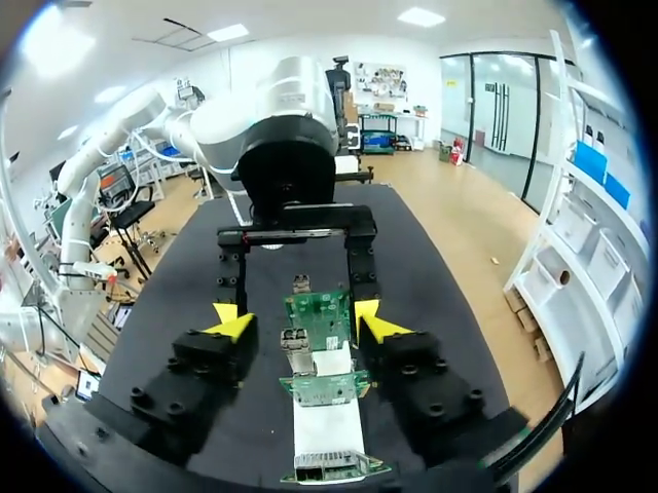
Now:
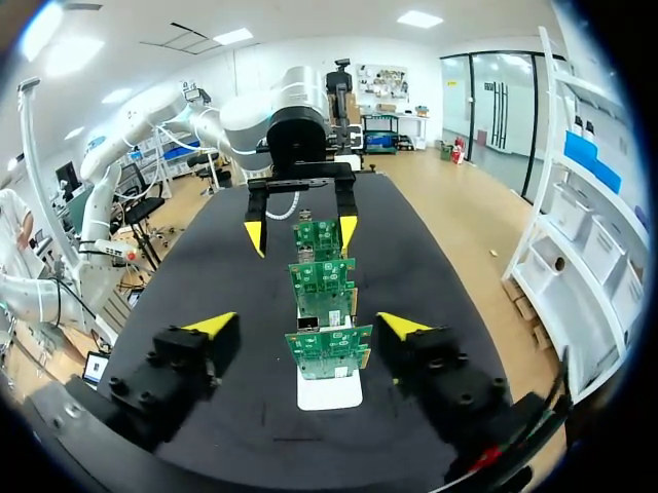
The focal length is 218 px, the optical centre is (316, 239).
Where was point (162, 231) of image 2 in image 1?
[154, 235]
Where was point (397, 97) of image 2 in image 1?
[395, 96]
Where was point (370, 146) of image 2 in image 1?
[367, 146]
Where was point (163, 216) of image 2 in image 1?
[155, 219]
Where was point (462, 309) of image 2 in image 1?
[479, 362]
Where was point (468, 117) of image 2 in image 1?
[467, 118]
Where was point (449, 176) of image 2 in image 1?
[448, 178]
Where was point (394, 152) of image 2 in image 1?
[391, 152]
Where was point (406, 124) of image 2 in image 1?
[404, 124]
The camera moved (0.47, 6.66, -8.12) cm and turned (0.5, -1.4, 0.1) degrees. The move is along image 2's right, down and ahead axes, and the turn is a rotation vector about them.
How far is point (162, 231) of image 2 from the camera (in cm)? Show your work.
Same point in image 1: (154, 235)
Lens distortion: too large to triangulate
Estimated depth ~ 217.5 cm
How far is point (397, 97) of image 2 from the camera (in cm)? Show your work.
Same point in image 1: (395, 96)
Lens distortion: too large to triangulate
Estimated depth ~ 332.1 cm
